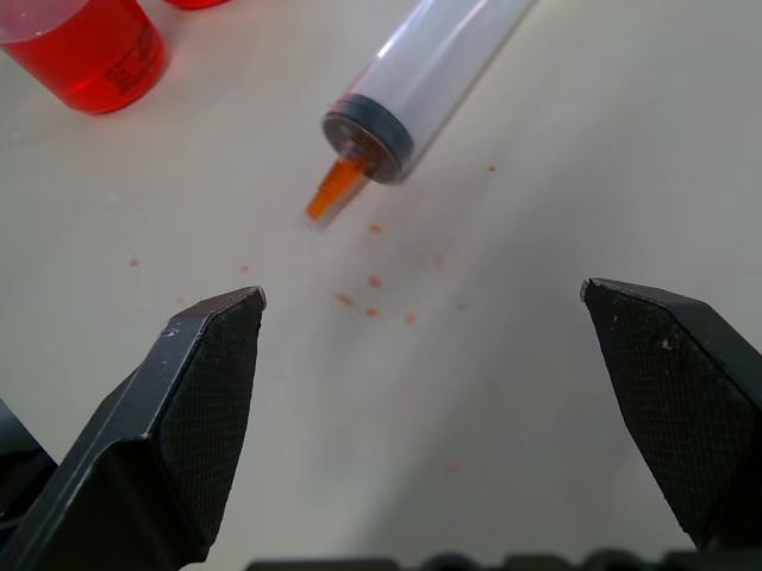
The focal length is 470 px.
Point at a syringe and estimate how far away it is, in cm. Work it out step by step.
Position in the image: (382, 125)
Opposite edges: (365, 68), (443, 125)
Apparent size = √((443 − 365)² + (125 − 68)²) = 97 px
True size ≈ 3.7 cm
Distance from the camera = focal length × true size / apparent size = 470 × 3.7 / 97 = 17.9 cm
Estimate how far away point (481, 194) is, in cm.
18.1
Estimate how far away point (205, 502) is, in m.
0.07
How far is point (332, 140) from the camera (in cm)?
18.3
